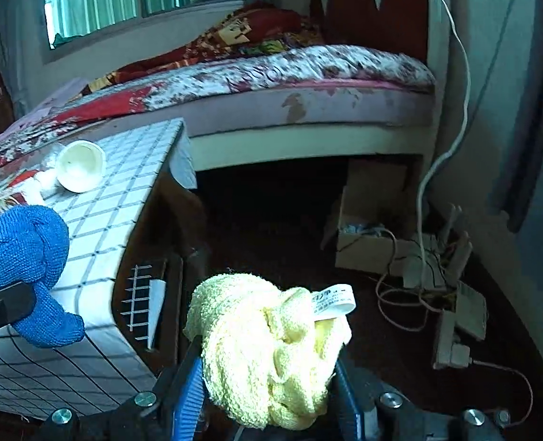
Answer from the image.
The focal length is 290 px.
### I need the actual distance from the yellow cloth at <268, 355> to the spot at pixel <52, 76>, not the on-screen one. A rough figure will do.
They're about 2542 mm apart.

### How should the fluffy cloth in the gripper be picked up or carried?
Grip it gently by a thick fold and keep loose ends clear of the gripper's joints.

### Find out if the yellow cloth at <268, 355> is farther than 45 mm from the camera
Yes.

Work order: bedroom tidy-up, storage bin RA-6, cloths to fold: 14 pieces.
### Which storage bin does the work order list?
Bin RA-6

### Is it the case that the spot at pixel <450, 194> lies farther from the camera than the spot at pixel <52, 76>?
No.

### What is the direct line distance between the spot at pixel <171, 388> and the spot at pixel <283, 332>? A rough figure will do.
About 43 mm apart.

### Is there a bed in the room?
Yes, there is a bed in the background.

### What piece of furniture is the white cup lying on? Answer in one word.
Table

